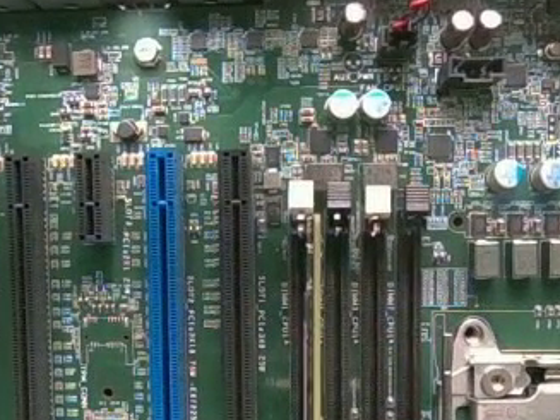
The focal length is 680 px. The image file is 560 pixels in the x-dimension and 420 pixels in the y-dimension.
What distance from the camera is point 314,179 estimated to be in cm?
19.6

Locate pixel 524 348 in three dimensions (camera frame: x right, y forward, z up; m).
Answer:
(0.071, 0.193, -0.040)

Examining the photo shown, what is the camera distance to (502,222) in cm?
19.5

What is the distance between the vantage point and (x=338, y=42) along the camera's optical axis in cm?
20.0

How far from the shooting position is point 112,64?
202mm

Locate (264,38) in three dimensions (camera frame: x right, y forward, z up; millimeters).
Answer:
(-5, 201, 49)

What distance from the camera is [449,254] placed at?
0.641ft

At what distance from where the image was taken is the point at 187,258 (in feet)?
0.650

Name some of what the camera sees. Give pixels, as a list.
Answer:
- ram (319, 357)

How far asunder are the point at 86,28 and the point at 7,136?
0.039m

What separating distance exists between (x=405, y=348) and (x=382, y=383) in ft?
0.039

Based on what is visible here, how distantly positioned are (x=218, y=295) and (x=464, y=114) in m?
0.088

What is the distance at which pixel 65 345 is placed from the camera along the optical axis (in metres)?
0.198

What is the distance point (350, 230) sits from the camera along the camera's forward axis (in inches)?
7.63

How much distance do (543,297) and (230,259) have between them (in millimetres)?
91
